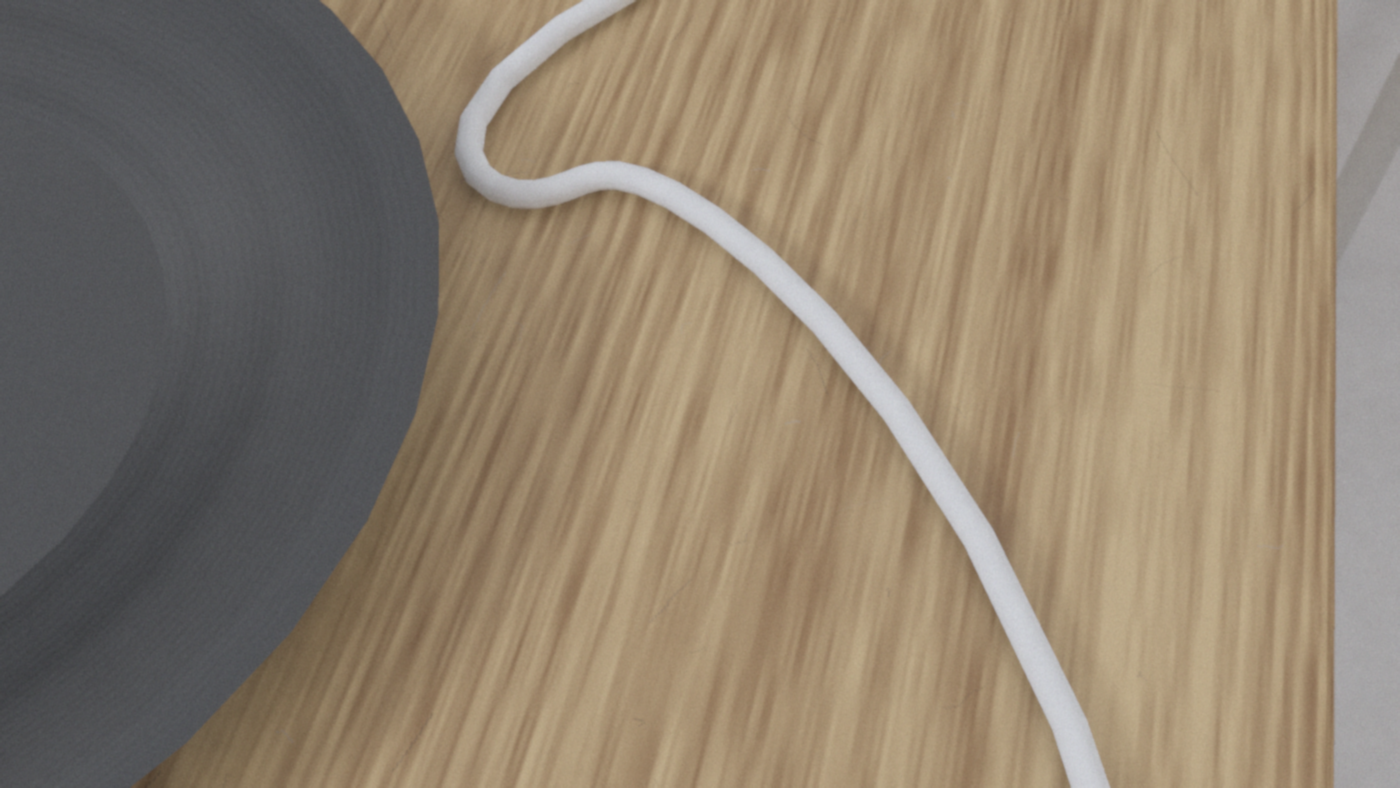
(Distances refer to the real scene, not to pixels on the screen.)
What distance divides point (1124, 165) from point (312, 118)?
0.168m

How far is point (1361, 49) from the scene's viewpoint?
1342 mm

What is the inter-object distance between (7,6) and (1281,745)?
29.3cm

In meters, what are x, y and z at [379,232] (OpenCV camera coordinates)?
(-0.060, -0.030, 0.292)

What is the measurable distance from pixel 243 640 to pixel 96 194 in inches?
4.75

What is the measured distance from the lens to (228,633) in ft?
0.793

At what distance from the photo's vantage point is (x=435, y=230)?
0.289 m

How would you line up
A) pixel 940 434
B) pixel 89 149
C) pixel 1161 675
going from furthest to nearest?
pixel 89 149, pixel 940 434, pixel 1161 675

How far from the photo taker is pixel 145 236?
309mm

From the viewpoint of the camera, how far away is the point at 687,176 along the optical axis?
327 millimetres

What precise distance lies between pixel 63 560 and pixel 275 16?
124mm

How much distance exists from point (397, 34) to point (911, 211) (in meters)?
0.123

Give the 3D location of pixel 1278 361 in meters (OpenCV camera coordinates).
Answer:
(0.111, -0.006, 0.300)

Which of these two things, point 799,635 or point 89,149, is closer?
point 799,635

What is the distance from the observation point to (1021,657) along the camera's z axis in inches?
10.17

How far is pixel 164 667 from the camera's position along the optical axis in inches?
9.45

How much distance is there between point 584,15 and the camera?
0.349 metres

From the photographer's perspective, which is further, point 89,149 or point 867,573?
point 89,149

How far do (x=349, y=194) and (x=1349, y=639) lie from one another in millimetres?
880

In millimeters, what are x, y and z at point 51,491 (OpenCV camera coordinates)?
(-114, 17, 274)

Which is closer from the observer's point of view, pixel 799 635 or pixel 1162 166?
pixel 799 635

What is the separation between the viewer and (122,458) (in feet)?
0.913

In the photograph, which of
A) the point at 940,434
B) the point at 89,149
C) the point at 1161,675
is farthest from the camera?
the point at 89,149
